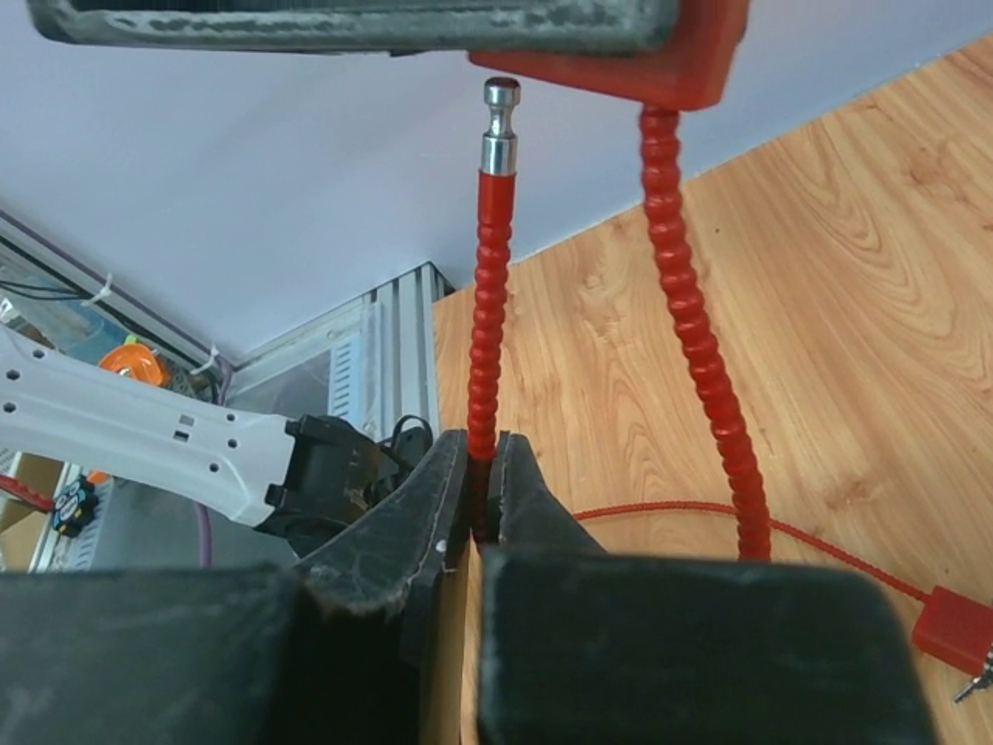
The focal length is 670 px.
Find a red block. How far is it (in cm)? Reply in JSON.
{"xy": [959, 624], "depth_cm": 32.5}
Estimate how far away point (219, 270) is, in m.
0.708
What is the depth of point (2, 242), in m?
0.623
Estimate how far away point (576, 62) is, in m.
0.079
